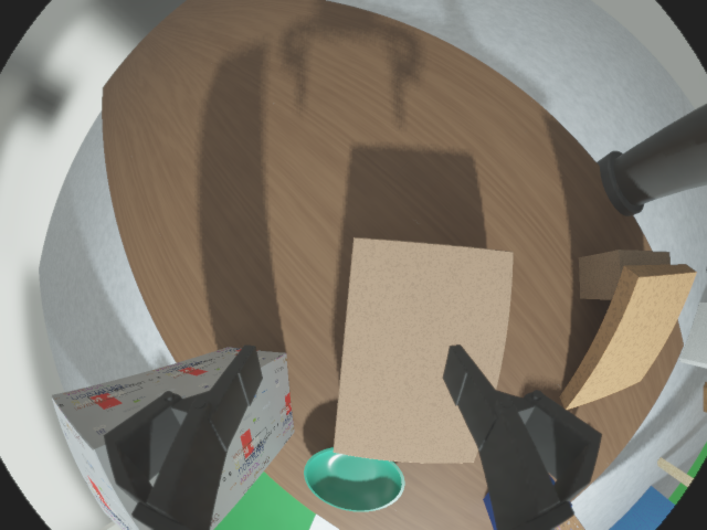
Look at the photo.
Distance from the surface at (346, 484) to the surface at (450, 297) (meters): 0.25 m
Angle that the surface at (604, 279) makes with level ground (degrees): 90 degrees
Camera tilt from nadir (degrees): 11 degrees
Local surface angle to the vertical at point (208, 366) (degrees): 0 degrees
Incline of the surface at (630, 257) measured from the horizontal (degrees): 0 degrees
